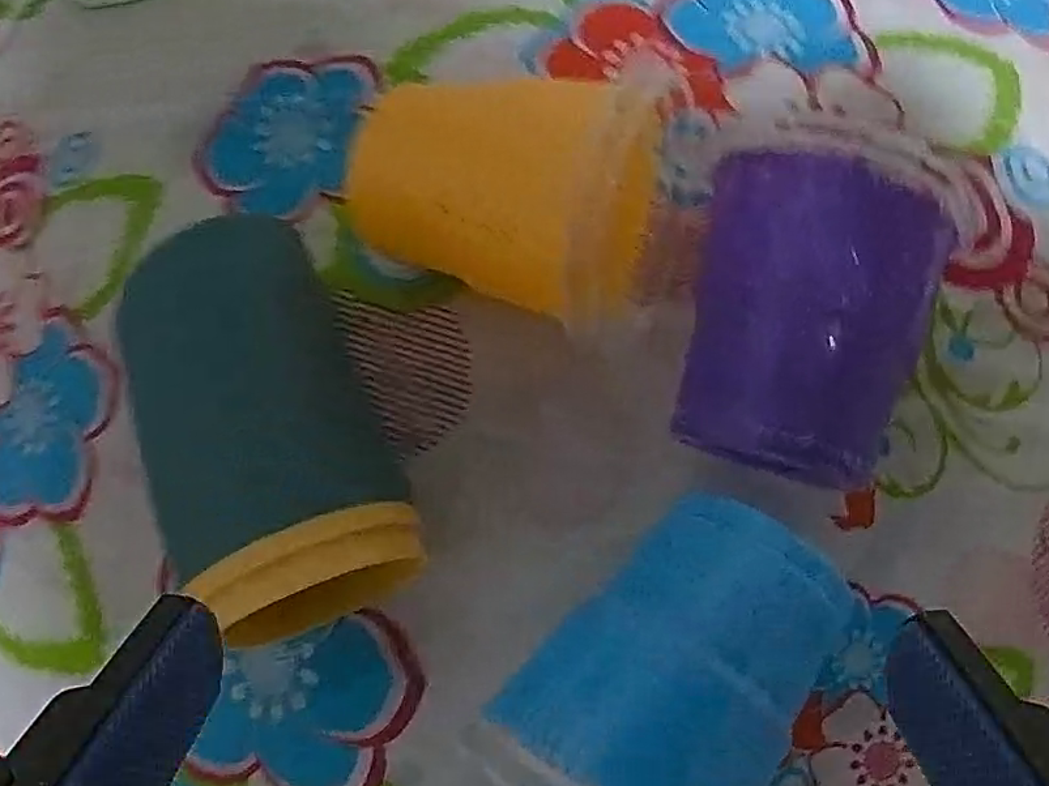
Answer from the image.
Which side of the orange cup near (503, 197), right or left in the image, would need padding to protect it from a sideways knock against the purple cup near (804, 325)?
Right.

If one arm comes in from the left edge of the photo and another from the right, which arm is nearer to the purple cup near (804, 325), left or right?
Right.

To crop this photo so the orange cup near (503, 197) stays in but the blue cup near (669, 701) is cut off, which side should I trim from, right or left?
Right.

Using the usual image convention with the origin at the top-left corner, which has a greater row index: the purple cup near (804, 325) or the orange cup near (503, 197)?
The purple cup.

